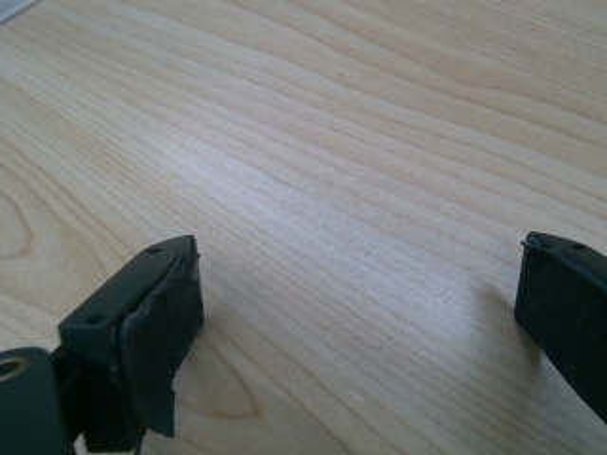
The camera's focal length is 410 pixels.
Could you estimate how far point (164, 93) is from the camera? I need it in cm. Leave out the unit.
14.3
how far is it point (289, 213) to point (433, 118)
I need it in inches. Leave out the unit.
2.3
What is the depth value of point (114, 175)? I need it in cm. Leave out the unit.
12.8
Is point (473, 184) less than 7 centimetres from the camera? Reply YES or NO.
NO
